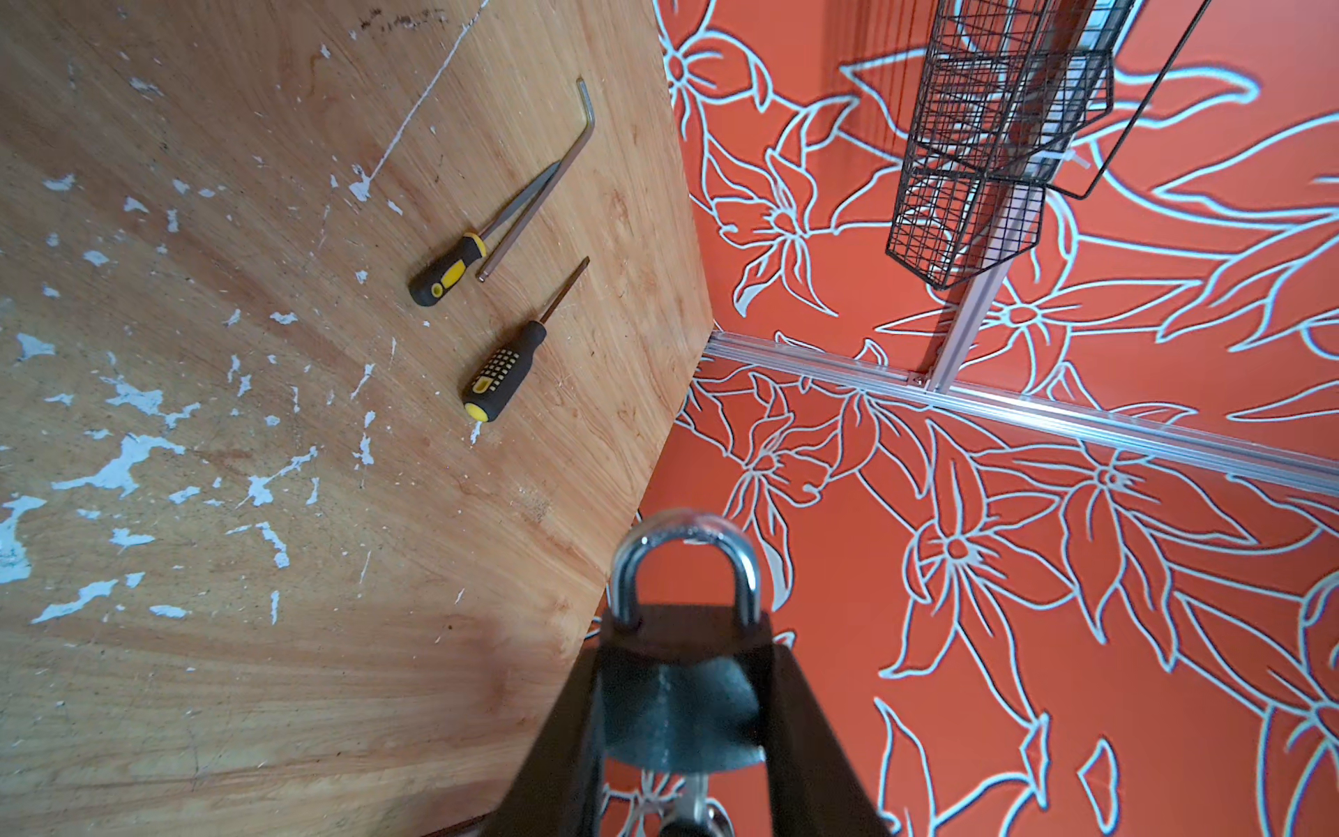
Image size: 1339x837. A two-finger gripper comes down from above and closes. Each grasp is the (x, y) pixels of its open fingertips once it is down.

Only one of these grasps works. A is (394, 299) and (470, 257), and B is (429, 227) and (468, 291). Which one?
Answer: B

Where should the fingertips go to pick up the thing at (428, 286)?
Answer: [[451, 223], [476, 275]]

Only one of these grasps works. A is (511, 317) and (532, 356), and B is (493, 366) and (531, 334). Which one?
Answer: A

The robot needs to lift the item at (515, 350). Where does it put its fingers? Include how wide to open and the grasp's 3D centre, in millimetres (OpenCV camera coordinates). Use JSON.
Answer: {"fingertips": [[470, 345], [479, 437]], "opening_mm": 71, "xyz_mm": [-157, -7, 358]}

